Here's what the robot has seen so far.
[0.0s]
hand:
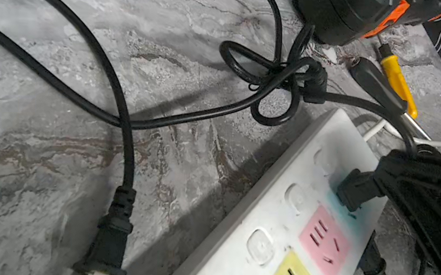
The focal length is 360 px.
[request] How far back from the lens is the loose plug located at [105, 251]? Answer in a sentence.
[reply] That's 161 millimetres.
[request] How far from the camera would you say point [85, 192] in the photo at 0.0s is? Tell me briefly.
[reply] 183 millimetres, roughly.
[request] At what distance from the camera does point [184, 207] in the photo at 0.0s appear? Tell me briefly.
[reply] 209 millimetres from the camera.
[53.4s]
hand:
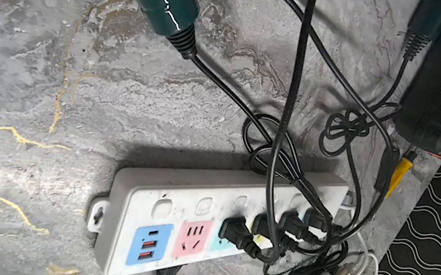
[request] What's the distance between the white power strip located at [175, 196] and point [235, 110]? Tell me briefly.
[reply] ~90 millimetres
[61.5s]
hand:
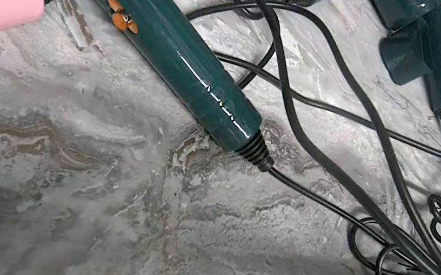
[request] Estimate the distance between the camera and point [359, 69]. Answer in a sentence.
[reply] I'd estimate 381 millimetres.
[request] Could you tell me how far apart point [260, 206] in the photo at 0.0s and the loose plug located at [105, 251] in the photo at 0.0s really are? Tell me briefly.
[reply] Estimated: 82 millimetres.
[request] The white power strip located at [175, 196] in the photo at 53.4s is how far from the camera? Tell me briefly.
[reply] About 279 millimetres.
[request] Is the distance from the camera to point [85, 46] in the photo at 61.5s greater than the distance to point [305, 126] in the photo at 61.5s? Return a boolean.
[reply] False
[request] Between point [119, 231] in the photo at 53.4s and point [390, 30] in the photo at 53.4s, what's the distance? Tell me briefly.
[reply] Straight line: 348 millimetres.
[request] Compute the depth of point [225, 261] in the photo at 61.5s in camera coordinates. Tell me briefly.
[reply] 225 millimetres, roughly.
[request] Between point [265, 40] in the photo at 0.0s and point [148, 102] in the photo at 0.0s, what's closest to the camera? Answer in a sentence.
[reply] Point [148, 102] in the photo at 0.0s is nearer the lens.
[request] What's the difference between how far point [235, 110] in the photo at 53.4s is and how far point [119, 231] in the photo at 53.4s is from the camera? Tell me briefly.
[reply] Looks like 55 millimetres.
